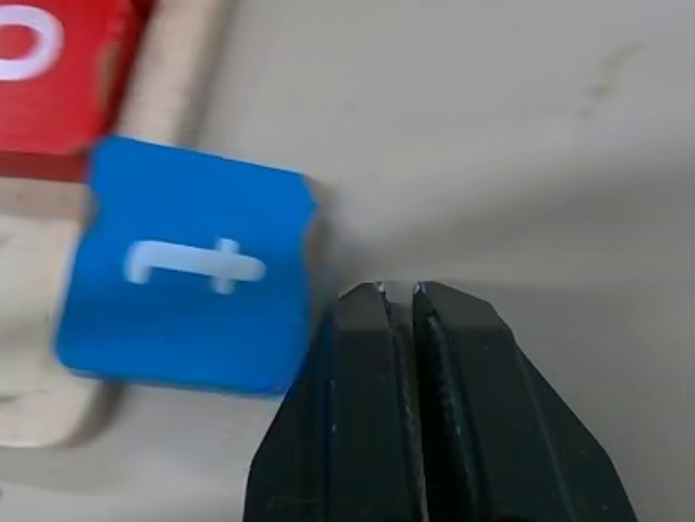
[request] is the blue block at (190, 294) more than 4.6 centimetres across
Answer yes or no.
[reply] No.
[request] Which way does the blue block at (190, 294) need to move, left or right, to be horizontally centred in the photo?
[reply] right
